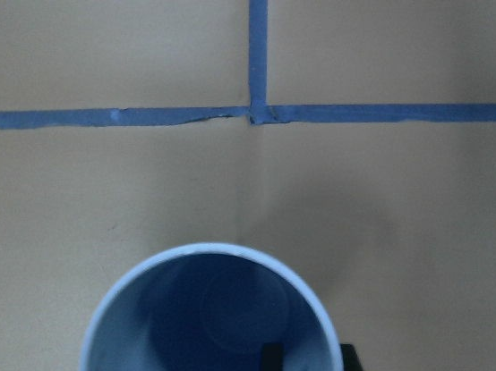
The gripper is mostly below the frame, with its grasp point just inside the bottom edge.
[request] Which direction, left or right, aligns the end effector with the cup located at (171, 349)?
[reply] left
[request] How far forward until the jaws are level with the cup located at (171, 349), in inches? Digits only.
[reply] 0.6
